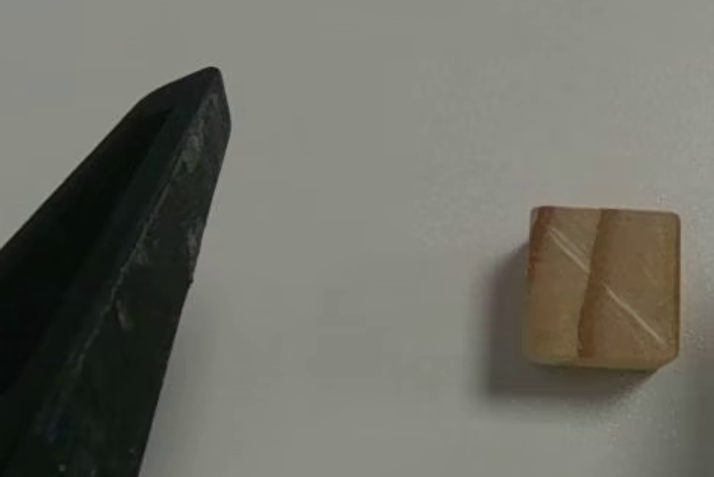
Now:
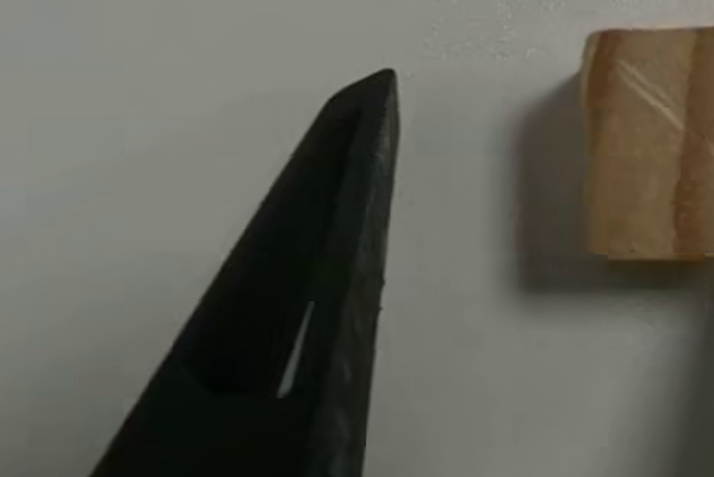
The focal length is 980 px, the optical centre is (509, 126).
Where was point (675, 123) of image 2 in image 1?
[583, 268]
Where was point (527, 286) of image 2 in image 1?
[490, 394]
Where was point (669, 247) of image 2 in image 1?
[574, 352]
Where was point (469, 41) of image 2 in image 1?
[451, 223]
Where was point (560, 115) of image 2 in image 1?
[515, 273]
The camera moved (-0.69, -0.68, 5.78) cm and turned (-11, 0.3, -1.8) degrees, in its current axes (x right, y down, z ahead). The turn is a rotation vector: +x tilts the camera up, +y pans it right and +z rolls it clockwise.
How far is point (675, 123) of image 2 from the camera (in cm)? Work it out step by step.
In image 1: (583, 268)
Lens distortion: small
With the camera's turn undone = (583, 268) rotated by (11, -0.3, 1.8) degrees = (576, 81)
Parallax in x = 576 - 675 = -99 px
Pixels from centre = 576 - 509 = 67 px
Depth = (focal length * move right - pixels from centre * move ahead) / parallax = (980 * (-0.69) - 67 * 5.78) / (-99) = (-676.2 - 387.26) / (-99) = -1063.46 / (-99) = 10.7 cm
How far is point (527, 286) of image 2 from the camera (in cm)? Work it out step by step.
In image 1: (490, 394)
Lens distortion: small
With the camera's turn undone = (490, 394) rotated by (11, -0.3, 1.8) degrees = (480, 199)
Parallax in y = 199 - 286 = -87 px
Pixels from centre = 199 - 126 = 73 px
Depth = (focal length * move down - pixels from centre * move ahead) / parallax = (980 * (-0.68) - 73 * 5.78) / (-87) = (-666.4 - 421.94) / (-87) = -1088.34 / (-87) = 12.5 cm
